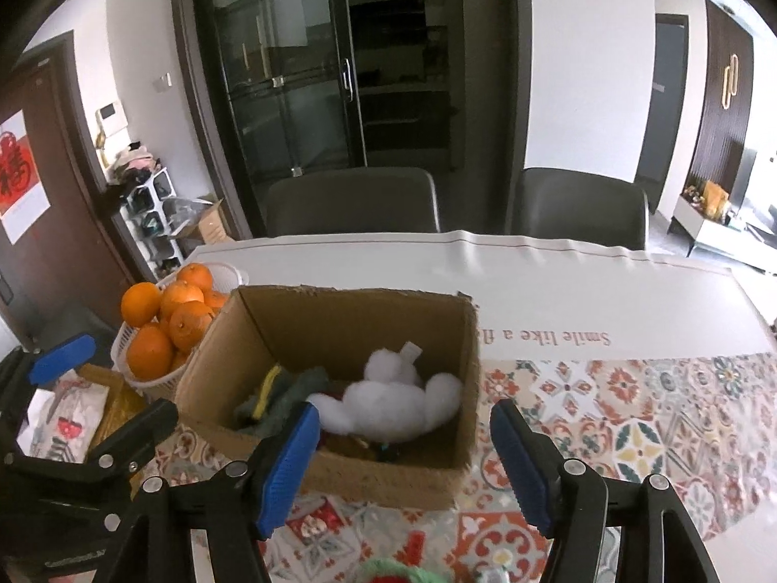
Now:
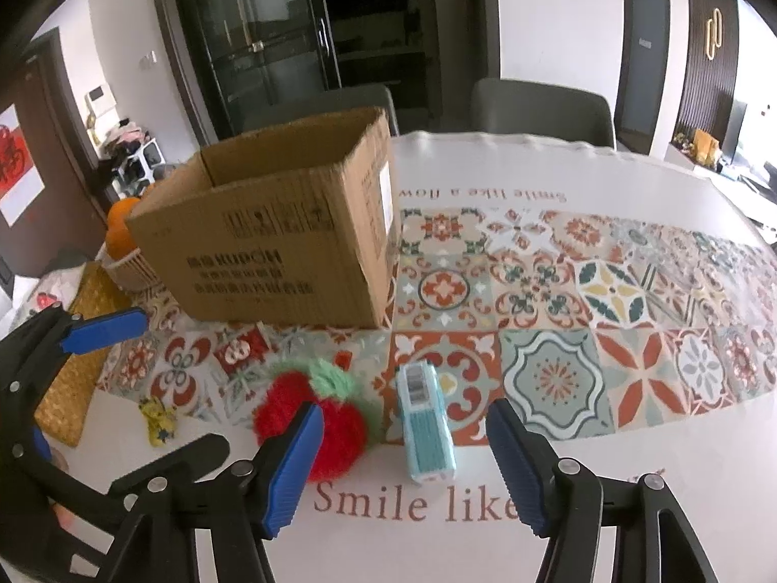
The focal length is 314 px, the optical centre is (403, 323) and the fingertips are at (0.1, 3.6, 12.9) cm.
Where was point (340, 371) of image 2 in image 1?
[432, 575]
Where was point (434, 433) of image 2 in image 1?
out of view
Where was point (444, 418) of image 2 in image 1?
out of view
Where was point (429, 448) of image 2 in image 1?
out of view
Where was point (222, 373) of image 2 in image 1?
[295, 539]
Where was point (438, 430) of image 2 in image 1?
out of view
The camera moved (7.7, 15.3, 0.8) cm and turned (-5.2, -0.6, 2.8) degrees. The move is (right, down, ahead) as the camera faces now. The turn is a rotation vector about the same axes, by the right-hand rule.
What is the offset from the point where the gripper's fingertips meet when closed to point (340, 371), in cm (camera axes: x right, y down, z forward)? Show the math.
In image 1: (432, 575)
Lens distortion: too large to triangulate
Depth ≈ 19.2 cm
Right of the camera = (x − centre x) × depth ÷ focal length = (340 − 403) × 19.2 ÷ 314 = -3.9 cm
Down from the camera = (y − centre y) × depth ÷ focal length = (371 − 323) × 19.2 ÷ 314 = 2.9 cm
From the fingertips = (right, down, depth) − fingertips = (-3.9, 2.9, 19.2) − (0.1, 3.6, 12.9) = (-4.0, -0.7, 6.3) cm
Would the fingertips close on that exact spot? no
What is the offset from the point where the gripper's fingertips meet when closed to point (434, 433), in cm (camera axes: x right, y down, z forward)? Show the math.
In image 1: out of view, so can't triangulate
Depth ≈ 16.6 cm
Right of the camera ≈ 1.7 cm
Down from the camera ≈ 6.1 cm
From the fingertips = (right, down, depth) − fingertips = (1.7, 6.1, 16.6) − (0.1, 3.6, 12.9) = (1.6, 2.5, 3.7) cm
Would the fingertips close on that exact spot? no
